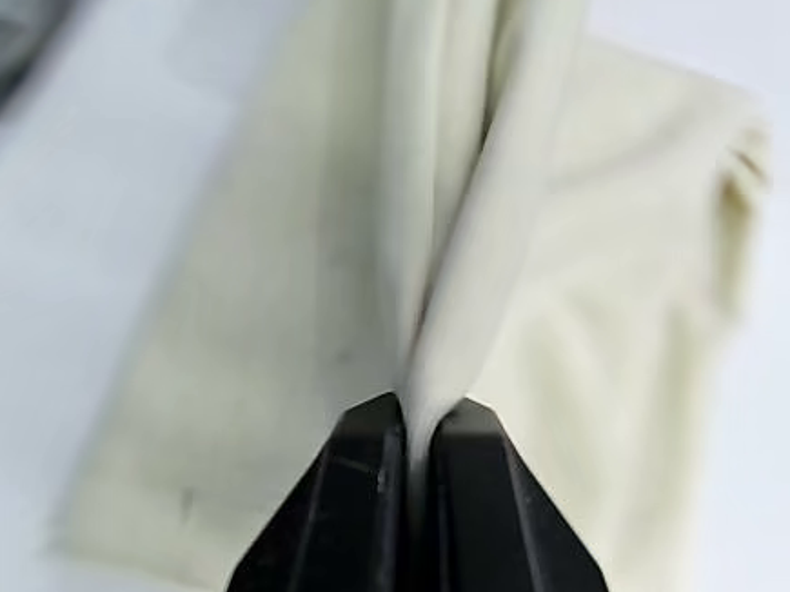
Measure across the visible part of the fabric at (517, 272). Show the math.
Physical span ≈ 17.5 cm
Edges: (207, 203), (728, 319)
Span in the image = sqrt((728 - 207)^2 + (319 - 203)^2) = 534 px
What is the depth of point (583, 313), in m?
0.177
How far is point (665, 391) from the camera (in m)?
0.180
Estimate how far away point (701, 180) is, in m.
0.193
